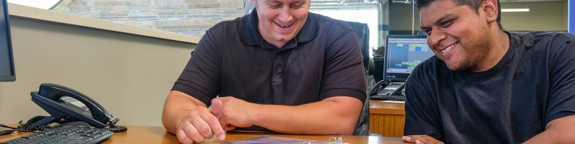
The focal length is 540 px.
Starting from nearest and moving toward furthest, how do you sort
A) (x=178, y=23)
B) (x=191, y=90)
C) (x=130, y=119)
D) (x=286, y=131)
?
(x=286, y=131) < (x=191, y=90) < (x=130, y=119) < (x=178, y=23)

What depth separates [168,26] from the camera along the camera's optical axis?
5288 mm

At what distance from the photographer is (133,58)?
8.31 feet

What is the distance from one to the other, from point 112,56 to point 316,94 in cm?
113

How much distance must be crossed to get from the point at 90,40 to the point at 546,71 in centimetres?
160

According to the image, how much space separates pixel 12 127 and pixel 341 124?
85 centimetres

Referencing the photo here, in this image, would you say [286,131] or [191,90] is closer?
[286,131]

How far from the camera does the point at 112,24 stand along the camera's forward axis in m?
2.26

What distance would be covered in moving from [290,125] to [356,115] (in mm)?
218

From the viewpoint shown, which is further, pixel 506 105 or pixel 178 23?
pixel 178 23

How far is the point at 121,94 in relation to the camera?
2.38 m

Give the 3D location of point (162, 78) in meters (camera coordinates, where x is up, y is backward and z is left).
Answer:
(-0.04, -2.90, 0.67)

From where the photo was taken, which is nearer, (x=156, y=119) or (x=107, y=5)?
(x=156, y=119)

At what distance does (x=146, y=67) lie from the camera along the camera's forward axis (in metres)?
2.70

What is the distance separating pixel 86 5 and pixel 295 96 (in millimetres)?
4361

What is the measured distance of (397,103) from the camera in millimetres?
2985

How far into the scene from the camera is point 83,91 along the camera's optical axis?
2.04 m

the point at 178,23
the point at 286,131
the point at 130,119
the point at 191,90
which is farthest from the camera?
the point at 178,23

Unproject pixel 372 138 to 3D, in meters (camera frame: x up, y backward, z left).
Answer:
(-0.15, -1.23, -0.19)

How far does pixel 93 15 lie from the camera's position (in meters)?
5.36

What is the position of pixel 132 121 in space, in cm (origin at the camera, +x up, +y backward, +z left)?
(-23, -252, 73)

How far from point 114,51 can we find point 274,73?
105cm

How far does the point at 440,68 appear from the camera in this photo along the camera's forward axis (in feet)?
5.12
